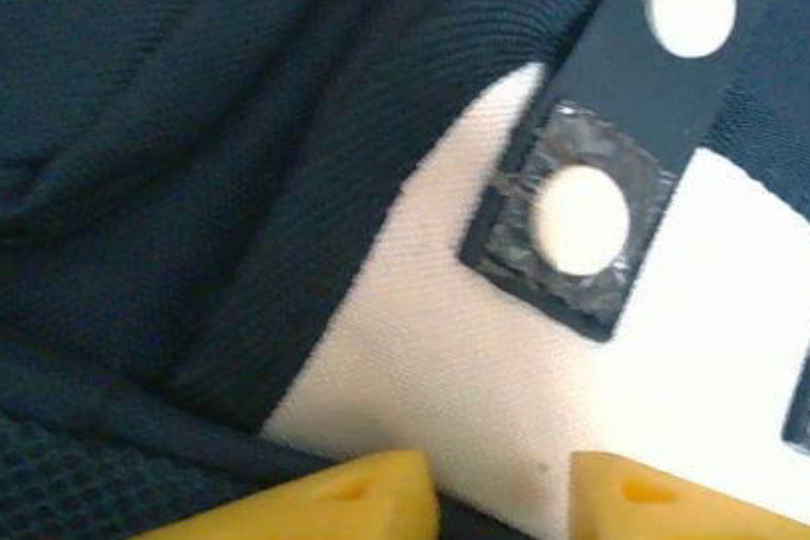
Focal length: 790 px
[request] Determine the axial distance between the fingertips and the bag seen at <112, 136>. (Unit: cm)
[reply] 0.8
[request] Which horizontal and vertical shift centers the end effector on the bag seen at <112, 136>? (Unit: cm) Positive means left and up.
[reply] 4.1, 4.1
